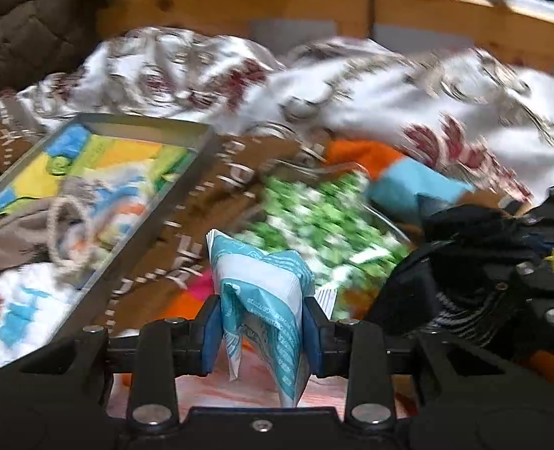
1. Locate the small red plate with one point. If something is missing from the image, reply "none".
none
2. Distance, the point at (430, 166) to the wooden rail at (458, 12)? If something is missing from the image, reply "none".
0.230 m
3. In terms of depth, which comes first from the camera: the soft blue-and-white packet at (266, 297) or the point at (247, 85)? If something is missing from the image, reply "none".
The soft blue-and-white packet at (266, 297)
